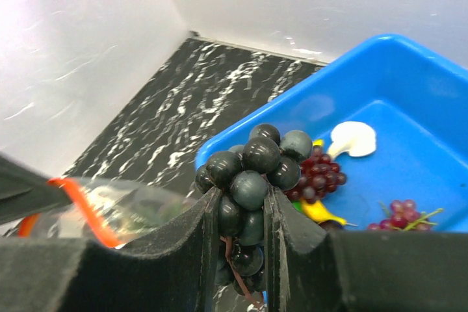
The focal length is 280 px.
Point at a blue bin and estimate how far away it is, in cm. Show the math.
Position in the image: (450, 160)
Edges: (346, 219), (417, 44)
Apparent span = sqrt((417 - 346)^2 + (219 - 44)^2) = 189 px
Real span: about 28.9 cm
Depth = focal length * real span / apparent span = 280 * 28.9 / 189 = 42.8 cm
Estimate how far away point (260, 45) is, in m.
0.72
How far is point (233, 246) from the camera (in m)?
0.14
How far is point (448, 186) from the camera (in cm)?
43.0
